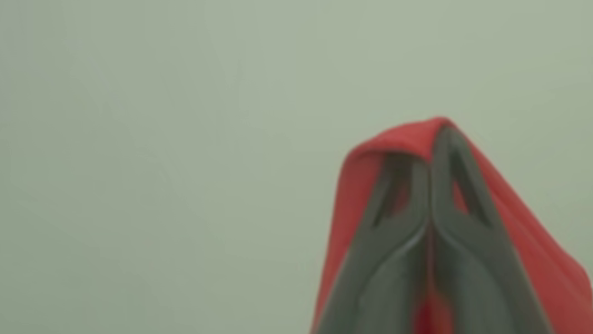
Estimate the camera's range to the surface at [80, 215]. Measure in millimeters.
504 mm
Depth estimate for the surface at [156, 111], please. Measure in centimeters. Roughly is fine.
49 cm
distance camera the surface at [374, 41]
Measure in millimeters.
509 mm
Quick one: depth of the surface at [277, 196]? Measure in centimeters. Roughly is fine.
53 cm
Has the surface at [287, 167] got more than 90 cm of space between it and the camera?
no
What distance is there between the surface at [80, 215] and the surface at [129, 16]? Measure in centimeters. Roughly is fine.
17 cm
